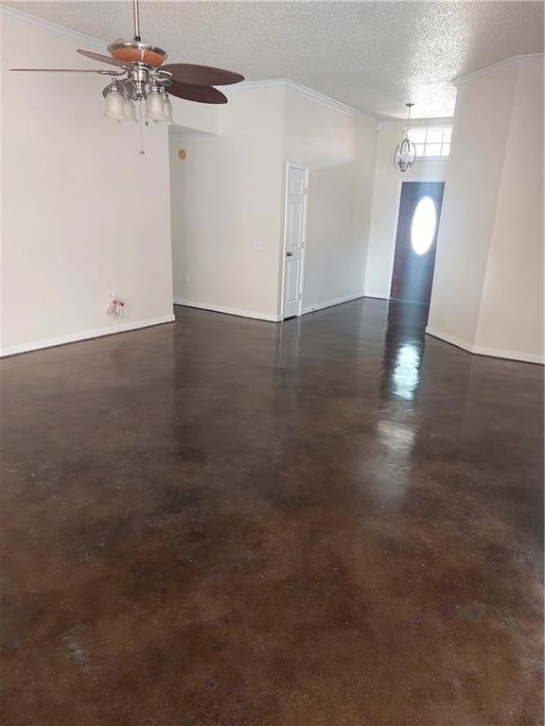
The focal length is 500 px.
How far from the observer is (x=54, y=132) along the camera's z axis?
191 inches

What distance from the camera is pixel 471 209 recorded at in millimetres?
5809

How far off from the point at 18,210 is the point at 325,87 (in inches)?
157

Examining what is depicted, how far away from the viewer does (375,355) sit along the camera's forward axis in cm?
554

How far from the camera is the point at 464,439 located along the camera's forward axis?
3586 mm

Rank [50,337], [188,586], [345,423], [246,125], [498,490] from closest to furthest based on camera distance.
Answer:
[188,586] → [498,490] → [345,423] → [50,337] → [246,125]

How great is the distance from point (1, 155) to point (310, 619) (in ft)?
15.1

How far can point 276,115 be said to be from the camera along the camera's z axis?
624 cm

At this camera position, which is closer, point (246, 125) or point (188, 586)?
point (188, 586)

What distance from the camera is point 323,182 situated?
739 cm

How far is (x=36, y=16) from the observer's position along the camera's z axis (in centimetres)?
438

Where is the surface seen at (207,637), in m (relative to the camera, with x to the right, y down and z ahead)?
(-0.24, 1.01, 1.84)

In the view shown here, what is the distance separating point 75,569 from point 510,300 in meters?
5.13

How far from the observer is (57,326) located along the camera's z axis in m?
5.34

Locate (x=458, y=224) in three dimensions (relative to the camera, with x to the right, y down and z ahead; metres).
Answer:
(2.25, -1.68, 6.05)

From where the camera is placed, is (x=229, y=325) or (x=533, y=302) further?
(x=229, y=325)

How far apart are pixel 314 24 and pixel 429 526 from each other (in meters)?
4.06

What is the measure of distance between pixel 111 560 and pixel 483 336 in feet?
16.1

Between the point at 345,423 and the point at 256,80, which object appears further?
the point at 256,80

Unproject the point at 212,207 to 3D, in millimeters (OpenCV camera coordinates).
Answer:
(-852, -2207, 7102)

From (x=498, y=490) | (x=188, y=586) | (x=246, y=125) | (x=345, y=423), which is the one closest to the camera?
(x=188, y=586)

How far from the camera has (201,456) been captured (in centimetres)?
317

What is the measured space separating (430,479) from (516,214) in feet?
11.9
